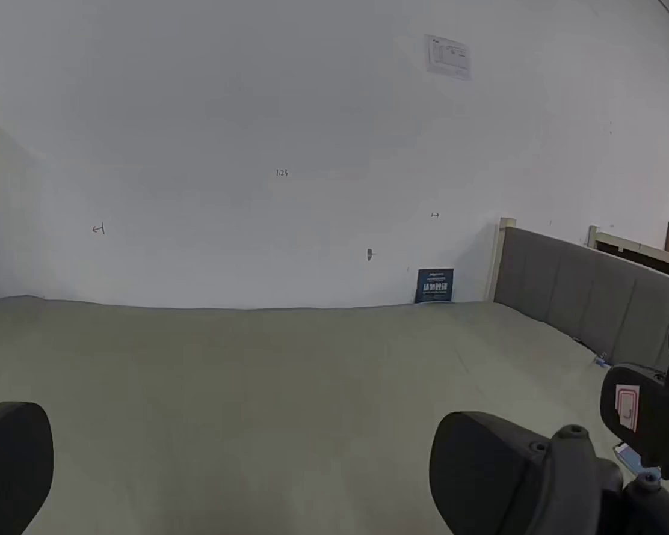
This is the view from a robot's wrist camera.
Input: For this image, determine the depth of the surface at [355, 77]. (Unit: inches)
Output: 42.4
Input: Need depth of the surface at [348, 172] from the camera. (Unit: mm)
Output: 1155
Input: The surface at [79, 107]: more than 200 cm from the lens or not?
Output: no
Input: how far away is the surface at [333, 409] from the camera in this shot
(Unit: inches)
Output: 25.4
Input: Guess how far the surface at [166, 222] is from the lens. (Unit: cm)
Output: 101.1
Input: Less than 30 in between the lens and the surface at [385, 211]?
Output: no
